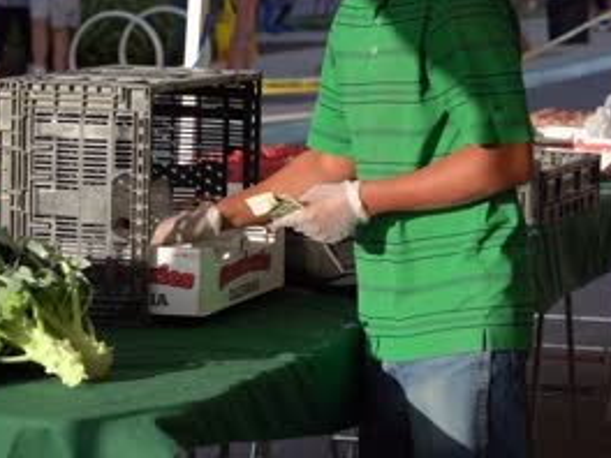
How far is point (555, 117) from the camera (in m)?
9.422
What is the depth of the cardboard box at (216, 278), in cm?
534.4
